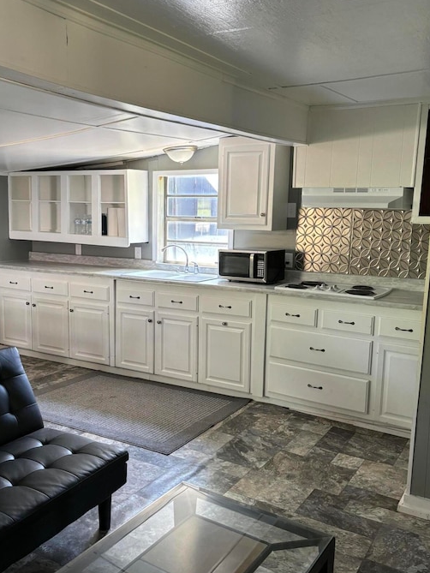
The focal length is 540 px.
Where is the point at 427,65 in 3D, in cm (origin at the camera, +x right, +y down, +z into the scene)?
(107, -112, 279)

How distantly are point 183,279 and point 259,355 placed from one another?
0.93 metres

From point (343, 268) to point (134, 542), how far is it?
9.92 ft

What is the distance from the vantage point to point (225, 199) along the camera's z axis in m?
4.50

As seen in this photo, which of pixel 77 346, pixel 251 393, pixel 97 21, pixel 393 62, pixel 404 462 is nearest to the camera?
pixel 97 21

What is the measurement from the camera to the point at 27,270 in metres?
5.35

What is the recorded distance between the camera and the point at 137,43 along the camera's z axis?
2330 millimetres

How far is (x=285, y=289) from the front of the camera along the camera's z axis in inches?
160

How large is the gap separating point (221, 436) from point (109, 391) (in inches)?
48.9

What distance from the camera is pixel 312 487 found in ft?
9.98

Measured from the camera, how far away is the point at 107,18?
6.92 ft

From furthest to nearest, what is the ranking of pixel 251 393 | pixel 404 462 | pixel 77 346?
1. pixel 77 346
2. pixel 251 393
3. pixel 404 462

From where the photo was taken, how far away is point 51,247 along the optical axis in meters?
6.03

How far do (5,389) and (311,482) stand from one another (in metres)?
1.75

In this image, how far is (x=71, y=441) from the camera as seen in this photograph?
101 inches

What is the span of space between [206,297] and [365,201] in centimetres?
142

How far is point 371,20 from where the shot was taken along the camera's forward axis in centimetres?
215

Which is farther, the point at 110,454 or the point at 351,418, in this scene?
the point at 351,418

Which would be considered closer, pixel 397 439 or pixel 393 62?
pixel 393 62

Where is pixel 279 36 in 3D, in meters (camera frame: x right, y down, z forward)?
(0.27, -1.06, 2.32)

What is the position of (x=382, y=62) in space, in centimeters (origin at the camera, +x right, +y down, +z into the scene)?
(83, -112, 274)

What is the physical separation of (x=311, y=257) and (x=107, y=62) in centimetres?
271

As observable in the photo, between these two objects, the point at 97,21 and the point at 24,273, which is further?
the point at 24,273
